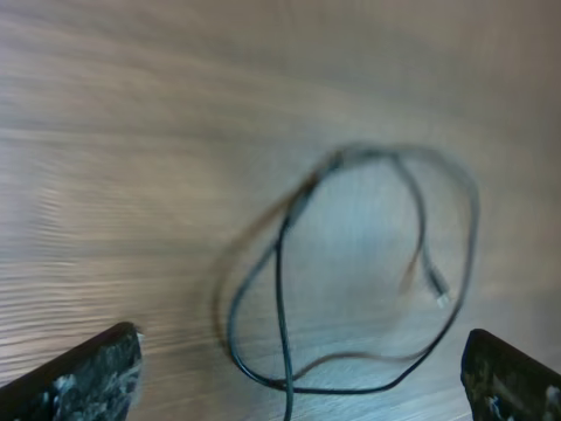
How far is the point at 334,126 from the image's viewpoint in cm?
23.8

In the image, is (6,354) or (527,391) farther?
(6,354)

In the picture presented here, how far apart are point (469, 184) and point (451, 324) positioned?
0.410 feet

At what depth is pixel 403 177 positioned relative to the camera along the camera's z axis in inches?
10.76

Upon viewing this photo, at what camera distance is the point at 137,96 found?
18.3cm

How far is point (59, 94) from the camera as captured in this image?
0.552ft

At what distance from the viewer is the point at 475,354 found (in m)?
0.087

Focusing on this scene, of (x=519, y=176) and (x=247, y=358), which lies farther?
(x=519, y=176)

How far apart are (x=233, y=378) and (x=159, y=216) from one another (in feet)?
0.350

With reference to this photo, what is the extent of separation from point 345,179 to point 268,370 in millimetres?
131

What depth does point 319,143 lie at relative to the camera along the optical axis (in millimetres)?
235

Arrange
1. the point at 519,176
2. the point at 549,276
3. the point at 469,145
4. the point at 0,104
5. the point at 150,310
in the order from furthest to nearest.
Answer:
the point at 549,276 > the point at 519,176 > the point at 469,145 > the point at 150,310 > the point at 0,104

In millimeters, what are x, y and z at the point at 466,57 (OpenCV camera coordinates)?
(148, -121, 291)

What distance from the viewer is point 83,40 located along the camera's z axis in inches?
6.68

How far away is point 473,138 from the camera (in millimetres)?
307

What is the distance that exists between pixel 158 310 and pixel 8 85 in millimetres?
119

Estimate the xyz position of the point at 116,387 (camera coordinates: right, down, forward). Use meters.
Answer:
(-0.036, 0.039, 0.086)

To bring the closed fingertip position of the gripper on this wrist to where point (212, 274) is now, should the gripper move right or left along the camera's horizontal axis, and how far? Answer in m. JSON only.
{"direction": "left", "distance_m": 0.043}

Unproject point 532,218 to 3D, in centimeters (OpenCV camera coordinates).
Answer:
(25.8, 0.8, 37.0)

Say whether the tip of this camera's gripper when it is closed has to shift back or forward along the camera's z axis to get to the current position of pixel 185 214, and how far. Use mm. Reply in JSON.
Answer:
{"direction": "forward", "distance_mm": 106}

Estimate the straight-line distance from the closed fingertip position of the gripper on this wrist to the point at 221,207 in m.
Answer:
0.126

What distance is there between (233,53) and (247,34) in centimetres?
1.3

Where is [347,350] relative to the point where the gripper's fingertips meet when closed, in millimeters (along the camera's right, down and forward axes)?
(43, 66, 174)

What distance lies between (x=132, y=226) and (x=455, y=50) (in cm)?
26.2

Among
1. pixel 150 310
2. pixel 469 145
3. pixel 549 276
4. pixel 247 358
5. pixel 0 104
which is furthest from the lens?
pixel 549 276

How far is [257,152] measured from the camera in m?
0.215

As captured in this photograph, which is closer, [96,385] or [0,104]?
[96,385]
